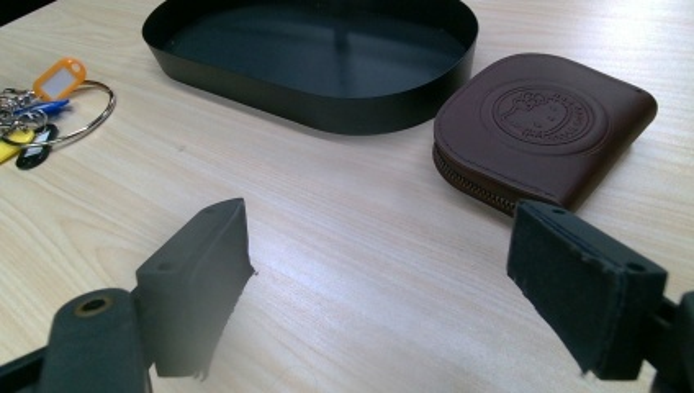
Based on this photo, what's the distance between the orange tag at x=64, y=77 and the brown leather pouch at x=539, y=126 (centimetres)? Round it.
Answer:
37 centimetres
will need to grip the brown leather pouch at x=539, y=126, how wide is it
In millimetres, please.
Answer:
88 millimetres
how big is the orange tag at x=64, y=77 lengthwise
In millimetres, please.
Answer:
45 millimetres
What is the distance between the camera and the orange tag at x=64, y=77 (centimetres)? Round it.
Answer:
30 centimetres
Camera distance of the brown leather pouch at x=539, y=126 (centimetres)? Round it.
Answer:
18 centimetres
